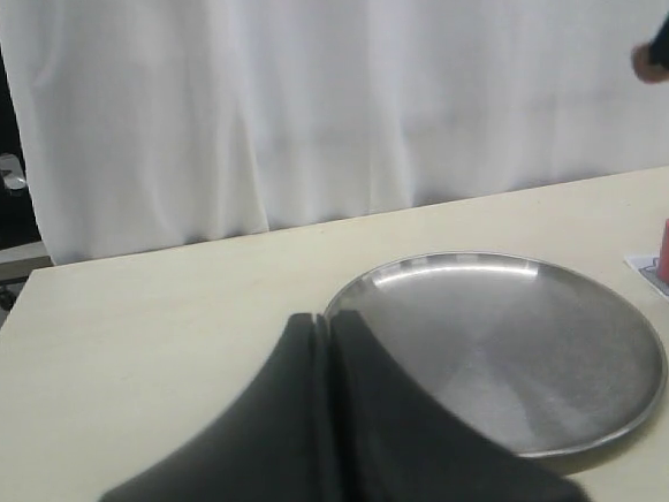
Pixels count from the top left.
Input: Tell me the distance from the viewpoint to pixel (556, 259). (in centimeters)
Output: It's about 58.7 cm away.
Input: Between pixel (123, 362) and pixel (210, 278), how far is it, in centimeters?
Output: It comes to 14.6 cm.
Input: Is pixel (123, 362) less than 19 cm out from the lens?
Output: no
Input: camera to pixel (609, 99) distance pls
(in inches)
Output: 28.4 in from the camera.
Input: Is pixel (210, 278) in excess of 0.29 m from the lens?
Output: yes
